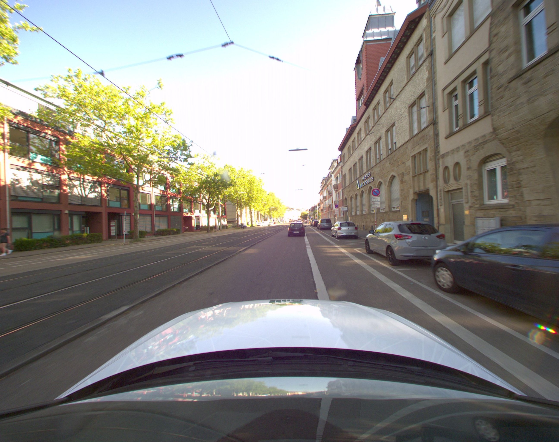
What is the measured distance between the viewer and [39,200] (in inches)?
679

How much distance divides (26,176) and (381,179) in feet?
95.7

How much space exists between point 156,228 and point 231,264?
2861 cm

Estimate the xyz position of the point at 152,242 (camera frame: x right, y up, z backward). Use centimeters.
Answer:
(-1347, -229, -2151)

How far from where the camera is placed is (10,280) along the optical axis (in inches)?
246

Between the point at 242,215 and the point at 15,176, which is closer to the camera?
the point at 15,176

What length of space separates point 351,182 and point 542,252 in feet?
94.6

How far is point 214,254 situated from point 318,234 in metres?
13.9

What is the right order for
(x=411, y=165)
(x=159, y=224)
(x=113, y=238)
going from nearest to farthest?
(x=411, y=165) < (x=113, y=238) < (x=159, y=224)

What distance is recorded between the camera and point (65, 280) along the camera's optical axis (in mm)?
5616

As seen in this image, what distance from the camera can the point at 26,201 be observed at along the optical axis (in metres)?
16.4

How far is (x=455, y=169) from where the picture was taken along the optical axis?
10.1m

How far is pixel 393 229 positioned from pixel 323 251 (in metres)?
3.65

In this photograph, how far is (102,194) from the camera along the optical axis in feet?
74.1

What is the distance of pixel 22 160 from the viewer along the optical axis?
16093mm

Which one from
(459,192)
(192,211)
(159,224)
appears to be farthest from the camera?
(192,211)

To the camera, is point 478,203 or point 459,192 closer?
point 478,203

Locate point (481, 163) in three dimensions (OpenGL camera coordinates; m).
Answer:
(8.26, 2.30, -8.71)

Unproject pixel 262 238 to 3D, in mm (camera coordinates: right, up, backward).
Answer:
(-1750, -1552, -17810)

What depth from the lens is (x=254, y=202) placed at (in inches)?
2288

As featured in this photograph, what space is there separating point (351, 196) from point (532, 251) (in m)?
28.7

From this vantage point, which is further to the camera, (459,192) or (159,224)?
(159,224)

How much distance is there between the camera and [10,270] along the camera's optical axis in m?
8.40
